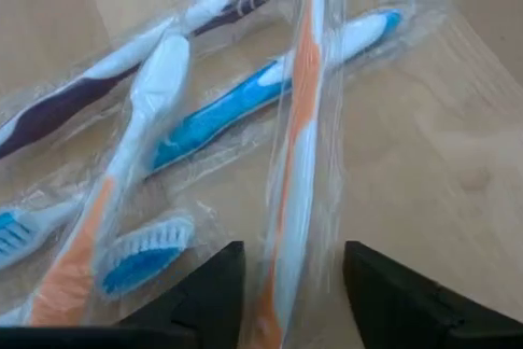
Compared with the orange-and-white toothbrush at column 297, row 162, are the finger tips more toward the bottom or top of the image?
bottom
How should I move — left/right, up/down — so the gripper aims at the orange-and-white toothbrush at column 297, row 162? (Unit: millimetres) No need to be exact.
right 1, up 28
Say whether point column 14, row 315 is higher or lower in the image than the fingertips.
lower
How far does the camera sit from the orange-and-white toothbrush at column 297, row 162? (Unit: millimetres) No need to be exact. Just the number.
105
